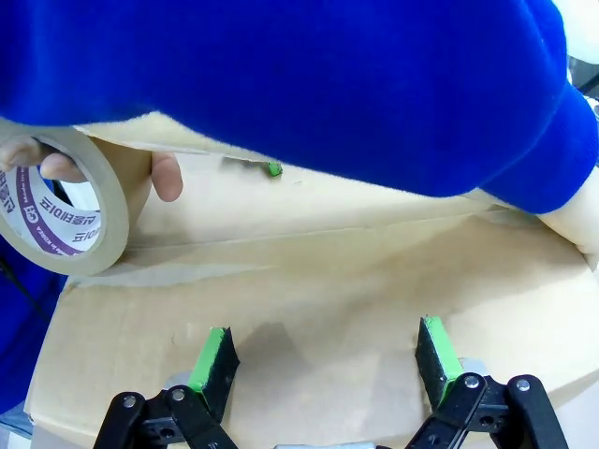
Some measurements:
Check if the spot at column 241, row 387 is closer to camera than the spot at column 191, row 426. Format: JSON

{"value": false}

camera to the spot at column 156, row 326 distance pls
Use meters. Round it. Format: JSON

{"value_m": 0.17}

Work out how far the spot at column 547, row 434 is from the camera's viewpoint. Use meters. Round it. Format: JSON

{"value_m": 0.07}

How much distance lies between the spot at column 153, row 353 and the spot at column 191, row 426, point to point (meters)? Round it. Format: JSON

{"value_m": 0.08}

the depth at the spot at column 270, row 404 (meters)? Round it. Format: JSON

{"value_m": 0.14}

If I'm looking through this camera, how far away is the spot at column 62, row 354 (meters)? Round it. Format: JSON

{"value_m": 0.15}

In this picture, how far from the camera is the spot at column 153, row 353 (meters)? Round it. Format: JSON

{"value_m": 0.15}

